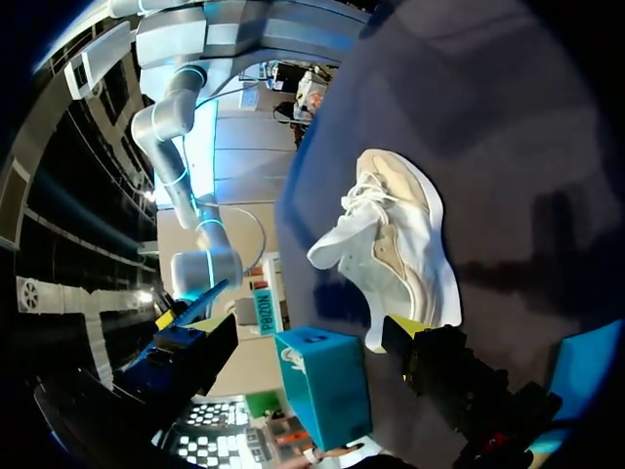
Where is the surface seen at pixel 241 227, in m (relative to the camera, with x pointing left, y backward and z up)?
(0.750, -2.164, 0.134)

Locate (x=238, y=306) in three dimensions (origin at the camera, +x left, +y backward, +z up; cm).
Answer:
(65.9, -174.9, -61.4)

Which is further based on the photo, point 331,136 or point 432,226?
point 331,136

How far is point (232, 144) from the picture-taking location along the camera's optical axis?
7.569 feet

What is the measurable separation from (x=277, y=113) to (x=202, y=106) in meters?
1.204

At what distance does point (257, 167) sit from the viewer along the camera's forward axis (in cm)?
238.9

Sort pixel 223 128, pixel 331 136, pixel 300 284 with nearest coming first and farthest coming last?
pixel 331 136 → pixel 300 284 → pixel 223 128

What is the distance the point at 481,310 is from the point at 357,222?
0.619 feet

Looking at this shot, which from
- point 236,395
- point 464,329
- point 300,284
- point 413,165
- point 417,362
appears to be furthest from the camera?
point 236,395

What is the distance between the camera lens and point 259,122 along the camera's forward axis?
2.501m

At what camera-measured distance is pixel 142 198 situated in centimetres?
495.0

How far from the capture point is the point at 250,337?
2173mm

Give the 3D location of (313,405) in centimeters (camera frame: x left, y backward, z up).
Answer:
(-0.7, -33.5, -35.1)

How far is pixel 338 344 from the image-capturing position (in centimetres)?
40.5

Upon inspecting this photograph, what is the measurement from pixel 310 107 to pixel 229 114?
1179 mm

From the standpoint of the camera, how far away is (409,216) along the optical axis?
0.220 metres

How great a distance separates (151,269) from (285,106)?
6.238 metres

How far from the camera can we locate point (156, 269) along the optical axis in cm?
531.5

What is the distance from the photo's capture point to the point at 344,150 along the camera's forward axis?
1.438 feet

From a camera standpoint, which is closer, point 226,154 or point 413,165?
point 413,165

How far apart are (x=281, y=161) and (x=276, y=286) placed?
1.600 meters

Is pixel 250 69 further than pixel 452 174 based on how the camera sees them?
Yes

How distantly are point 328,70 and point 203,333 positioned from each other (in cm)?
267.3
